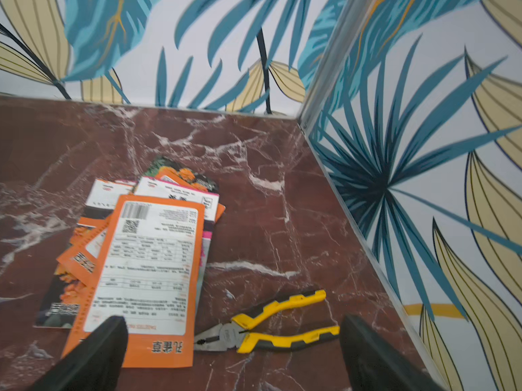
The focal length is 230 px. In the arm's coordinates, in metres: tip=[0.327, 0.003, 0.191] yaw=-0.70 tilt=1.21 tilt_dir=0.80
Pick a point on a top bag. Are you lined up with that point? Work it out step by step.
Top bag: at (143, 265)
Going straight down, the gripper lands at: (200, 378)
Offset right in the picture ~ -0.077 m
Offset up in the picture ~ 0.092 m
Picture right, in the arm's axes = (cos(yaw), sin(yaw)) = (cos(-0.70), sin(-0.70)) = (0.765, -0.644)
Picture up, in the arm's axes = (-sin(yaw), cos(yaw)) = (0.644, 0.765)
Move = offset right * picture right + offset up * picture up = -0.077 * (0.765, -0.644) + 0.092 * (0.644, 0.765) = (0.000, 0.120) m
Target = tip + move = (0.327, 0.003) + (0.000, 0.120) = (0.327, 0.123) m
Length of the move = sqrt(0.000**2 + 0.120**2) = 0.120 m
Lined up (within 0.02 m)? 0.120 >= 0.02, so no
